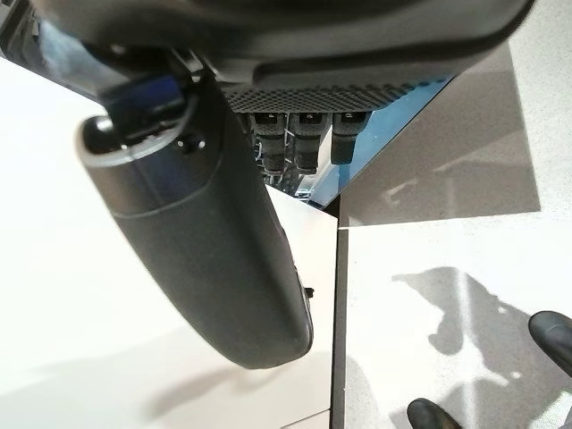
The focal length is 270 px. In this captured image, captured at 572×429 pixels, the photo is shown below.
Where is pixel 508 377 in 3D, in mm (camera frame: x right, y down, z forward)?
(437, 302, 528)

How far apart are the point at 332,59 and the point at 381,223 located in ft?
2.533

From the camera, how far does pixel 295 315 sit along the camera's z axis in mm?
87

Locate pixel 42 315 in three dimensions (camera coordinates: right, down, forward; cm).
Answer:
(-24.4, 9.2, 27.0)

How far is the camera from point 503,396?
52.3cm

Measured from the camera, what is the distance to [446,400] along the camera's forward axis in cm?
57.9

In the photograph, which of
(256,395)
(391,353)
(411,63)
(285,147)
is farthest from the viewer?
(391,353)

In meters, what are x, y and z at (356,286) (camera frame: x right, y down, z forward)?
(0.202, 0.180, 0.775)

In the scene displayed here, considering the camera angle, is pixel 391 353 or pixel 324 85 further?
pixel 391 353

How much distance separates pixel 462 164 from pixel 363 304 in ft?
1.446

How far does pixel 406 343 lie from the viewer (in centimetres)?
65.6

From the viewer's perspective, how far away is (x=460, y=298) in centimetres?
60.9

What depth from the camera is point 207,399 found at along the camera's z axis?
0.394 meters

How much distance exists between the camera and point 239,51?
1.89 inches

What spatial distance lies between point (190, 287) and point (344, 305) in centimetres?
77.5

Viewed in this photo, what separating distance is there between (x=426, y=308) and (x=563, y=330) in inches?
9.27

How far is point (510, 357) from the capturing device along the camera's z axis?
53.2 cm

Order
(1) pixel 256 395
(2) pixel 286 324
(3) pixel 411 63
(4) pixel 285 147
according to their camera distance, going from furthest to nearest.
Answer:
(1) pixel 256 395
(4) pixel 285 147
(2) pixel 286 324
(3) pixel 411 63

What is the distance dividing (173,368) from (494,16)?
0.434 meters

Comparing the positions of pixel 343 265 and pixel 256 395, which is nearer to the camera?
pixel 256 395

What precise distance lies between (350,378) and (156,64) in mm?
829

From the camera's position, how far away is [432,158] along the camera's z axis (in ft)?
2.386
